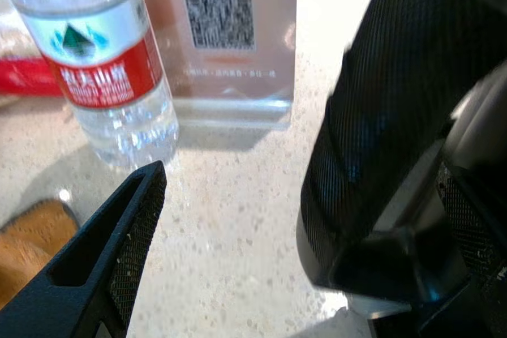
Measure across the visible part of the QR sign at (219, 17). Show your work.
True size ≈ 4.4 cm
Edge pixels: (188, 17), (252, 17)
Apparent size = 252 - 188 = 64 px
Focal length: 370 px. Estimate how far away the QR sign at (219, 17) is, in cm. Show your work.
Distance from the camera = focal length × true size / apparent size = 370 × 4.4 / 64 = 25.4 cm
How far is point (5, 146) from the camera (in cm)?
28.7
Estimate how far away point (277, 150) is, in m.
0.282
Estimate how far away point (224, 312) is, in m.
0.206
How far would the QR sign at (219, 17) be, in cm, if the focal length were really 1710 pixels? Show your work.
Distance from the camera = focal length × true size / apparent size = 1710 × 4.4 / 64 = 117.6 cm
